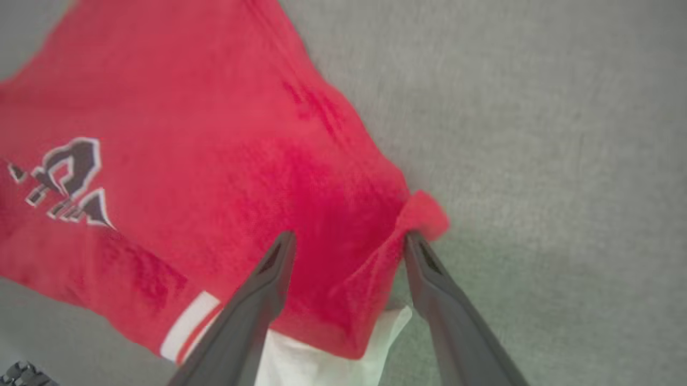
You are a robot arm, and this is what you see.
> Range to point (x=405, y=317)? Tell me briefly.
The camera is 12.1 cm from point (x=405, y=317).
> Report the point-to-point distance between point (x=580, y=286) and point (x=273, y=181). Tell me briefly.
Roughly 15.3 cm in a straight line.
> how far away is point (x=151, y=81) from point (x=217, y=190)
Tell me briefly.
It comes to 8.8 cm.
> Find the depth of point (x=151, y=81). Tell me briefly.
Looks like 16.1 cm.
